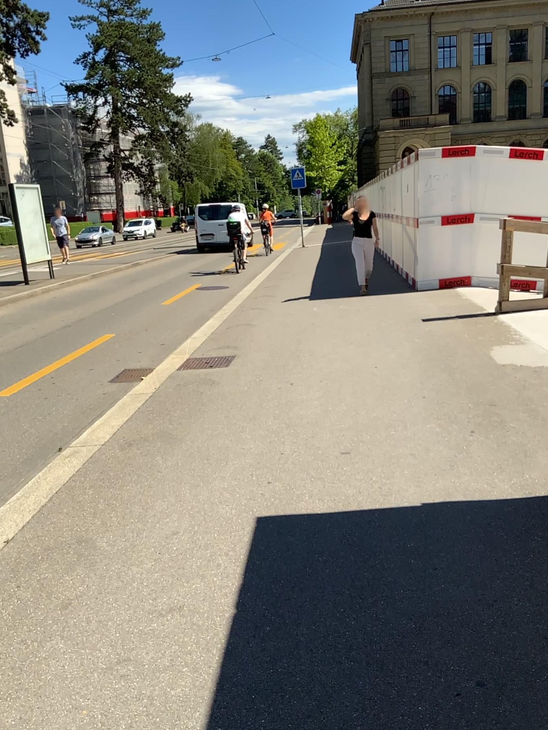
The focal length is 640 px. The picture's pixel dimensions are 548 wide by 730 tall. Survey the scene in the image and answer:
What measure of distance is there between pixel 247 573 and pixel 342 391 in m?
2.50

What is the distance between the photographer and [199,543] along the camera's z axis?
286 centimetres

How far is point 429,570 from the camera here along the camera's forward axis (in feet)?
8.27

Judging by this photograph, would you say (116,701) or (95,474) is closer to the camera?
(116,701)

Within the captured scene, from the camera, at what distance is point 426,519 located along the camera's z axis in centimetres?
290

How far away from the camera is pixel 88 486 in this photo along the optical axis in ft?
11.6

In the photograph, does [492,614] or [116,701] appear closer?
[116,701]

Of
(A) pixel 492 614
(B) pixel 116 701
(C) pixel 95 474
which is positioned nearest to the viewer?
(B) pixel 116 701

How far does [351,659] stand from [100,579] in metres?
1.13

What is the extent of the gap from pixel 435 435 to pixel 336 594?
5.56ft

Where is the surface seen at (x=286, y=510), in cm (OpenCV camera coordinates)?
(6, 71, 310)

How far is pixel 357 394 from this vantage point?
481 cm

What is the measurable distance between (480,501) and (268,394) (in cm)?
223

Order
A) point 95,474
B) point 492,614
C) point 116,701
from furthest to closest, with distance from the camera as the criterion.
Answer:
1. point 95,474
2. point 492,614
3. point 116,701

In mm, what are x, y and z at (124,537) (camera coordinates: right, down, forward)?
(-694, 805, 2969)

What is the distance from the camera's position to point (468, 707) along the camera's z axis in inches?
72.3

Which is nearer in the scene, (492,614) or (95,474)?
(492,614)

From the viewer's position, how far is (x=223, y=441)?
4.07 meters

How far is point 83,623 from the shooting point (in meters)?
2.36

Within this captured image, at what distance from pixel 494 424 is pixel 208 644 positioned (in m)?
2.46

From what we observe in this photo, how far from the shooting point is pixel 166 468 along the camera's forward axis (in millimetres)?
3726

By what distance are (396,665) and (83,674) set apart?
3.35 feet

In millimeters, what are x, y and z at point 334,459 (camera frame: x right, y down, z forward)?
(344, 547, 3665)
